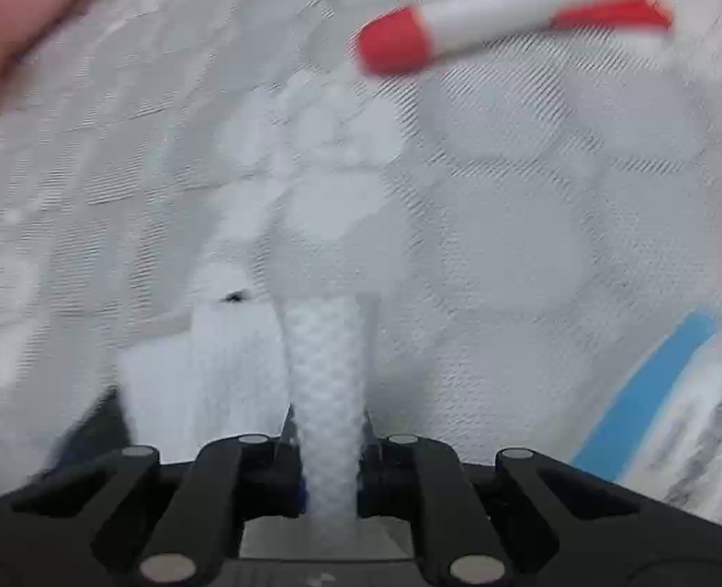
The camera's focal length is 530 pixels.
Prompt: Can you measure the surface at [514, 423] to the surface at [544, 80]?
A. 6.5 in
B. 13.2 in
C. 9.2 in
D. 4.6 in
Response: A

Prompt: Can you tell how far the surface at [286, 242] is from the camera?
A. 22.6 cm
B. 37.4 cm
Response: A

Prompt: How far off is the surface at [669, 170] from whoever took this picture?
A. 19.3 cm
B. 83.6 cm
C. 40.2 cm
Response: A

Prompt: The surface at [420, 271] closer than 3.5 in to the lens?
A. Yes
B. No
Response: B

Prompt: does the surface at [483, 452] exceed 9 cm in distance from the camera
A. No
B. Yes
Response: B

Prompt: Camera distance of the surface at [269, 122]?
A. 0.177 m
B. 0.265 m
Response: B

